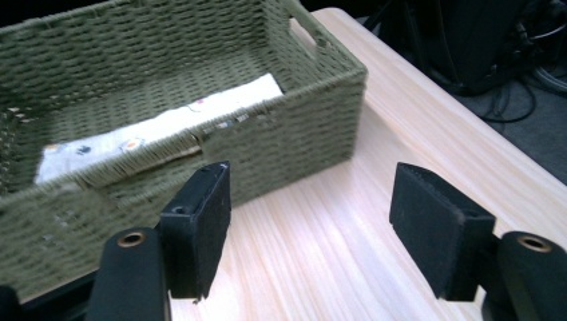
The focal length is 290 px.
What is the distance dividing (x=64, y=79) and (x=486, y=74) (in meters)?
1.40

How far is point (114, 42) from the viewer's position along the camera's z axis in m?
0.37

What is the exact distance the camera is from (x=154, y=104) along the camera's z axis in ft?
1.32

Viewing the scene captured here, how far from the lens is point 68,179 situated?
0.20m

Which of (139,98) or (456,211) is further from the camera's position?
(139,98)

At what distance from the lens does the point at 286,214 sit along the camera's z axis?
0.990ft

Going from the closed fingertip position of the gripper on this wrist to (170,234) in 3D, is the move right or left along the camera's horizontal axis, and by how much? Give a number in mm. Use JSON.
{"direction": "left", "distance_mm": 35}

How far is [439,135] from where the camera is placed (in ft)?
1.15

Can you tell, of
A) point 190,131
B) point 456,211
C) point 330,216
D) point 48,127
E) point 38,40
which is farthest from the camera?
point 48,127

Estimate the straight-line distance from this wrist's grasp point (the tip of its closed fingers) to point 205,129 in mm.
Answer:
127

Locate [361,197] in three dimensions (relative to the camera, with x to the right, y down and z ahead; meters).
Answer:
(0.083, 0.039, 0.308)

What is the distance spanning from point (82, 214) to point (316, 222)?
203 mm

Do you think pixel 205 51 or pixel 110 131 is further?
pixel 205 51

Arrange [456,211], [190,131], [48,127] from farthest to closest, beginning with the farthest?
[48,127] > [190,131] > [456,211]

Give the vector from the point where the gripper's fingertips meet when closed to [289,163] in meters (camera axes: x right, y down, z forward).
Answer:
(-0.002, -0.003, 0.181)

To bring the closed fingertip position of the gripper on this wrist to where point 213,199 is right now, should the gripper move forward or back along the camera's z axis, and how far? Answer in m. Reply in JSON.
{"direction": "back", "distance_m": 0.032}

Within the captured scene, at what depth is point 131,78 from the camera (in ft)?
1.37

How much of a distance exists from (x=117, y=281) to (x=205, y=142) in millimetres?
178

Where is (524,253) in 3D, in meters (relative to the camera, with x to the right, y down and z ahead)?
(0.050, 0.019, 0.060)

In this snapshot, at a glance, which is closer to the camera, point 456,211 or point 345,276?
point 456,211

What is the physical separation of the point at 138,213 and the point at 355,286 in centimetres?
20.0

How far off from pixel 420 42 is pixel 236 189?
4.307 ft

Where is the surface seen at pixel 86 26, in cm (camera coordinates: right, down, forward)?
(-23.8, -16.3, 34.9)

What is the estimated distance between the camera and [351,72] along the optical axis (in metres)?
0.24

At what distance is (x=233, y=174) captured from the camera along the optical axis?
0.879ft

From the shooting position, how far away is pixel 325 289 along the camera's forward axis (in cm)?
25.7

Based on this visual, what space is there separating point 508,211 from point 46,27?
0.54 meters
